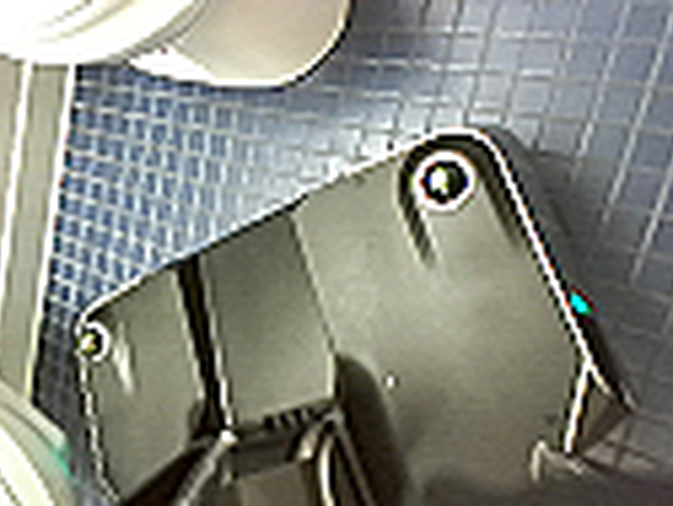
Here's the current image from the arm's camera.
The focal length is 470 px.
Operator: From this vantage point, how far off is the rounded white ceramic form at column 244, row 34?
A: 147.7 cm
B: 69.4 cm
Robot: B
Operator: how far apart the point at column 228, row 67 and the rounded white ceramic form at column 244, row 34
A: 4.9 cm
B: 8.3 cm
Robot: B
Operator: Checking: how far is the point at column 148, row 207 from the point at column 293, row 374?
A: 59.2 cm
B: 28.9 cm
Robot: A
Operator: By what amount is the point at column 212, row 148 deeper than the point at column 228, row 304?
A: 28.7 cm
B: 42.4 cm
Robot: A
